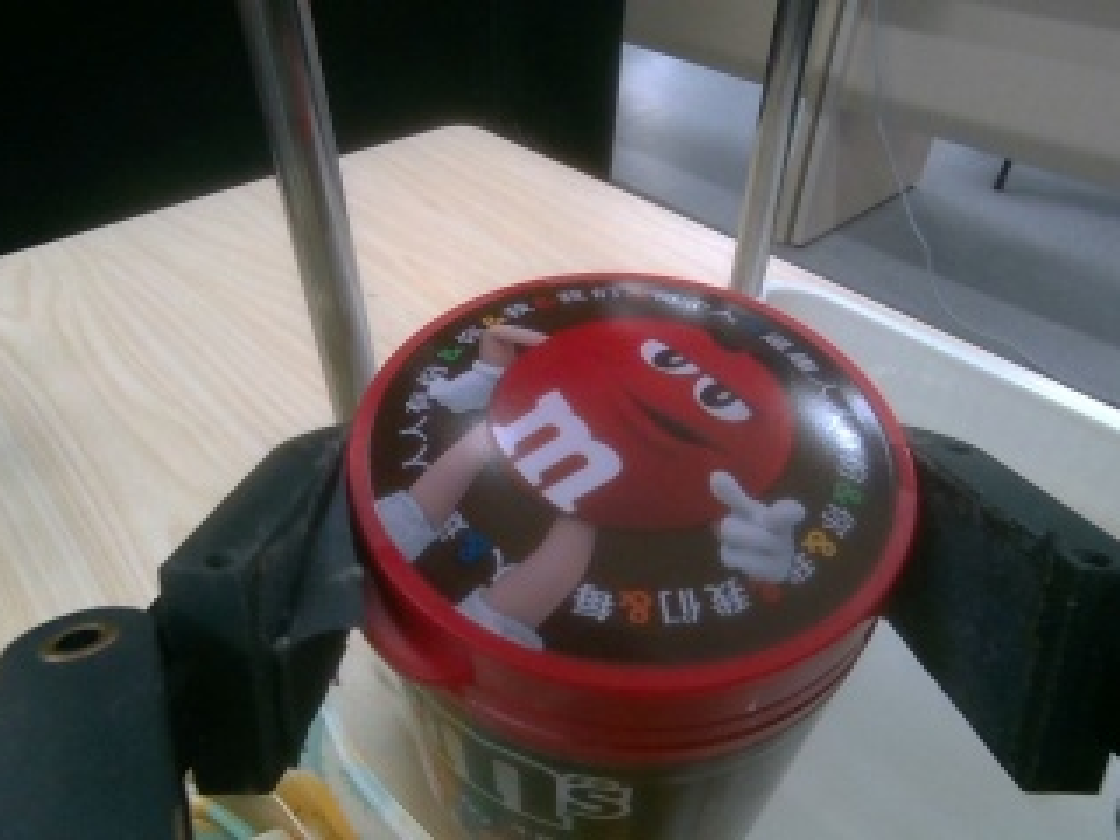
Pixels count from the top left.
[request] Would you mind estimating how wide the red lid is? Give it in cm. Reply in plain English.
[reply] Roughly 5.9 centimetres.
[request] Give me the range from the camera to the candy jar. Give it in cm. Reply in plain English.
[reply] Maybe 7.7 centimetres.
[request] Now find how far the red lid @ column 631, row 463 is from the candy jar @ column 631, row 526. Give it in cm. Reply in plain English.
[reply] Estimated: 0.8 centimetres.
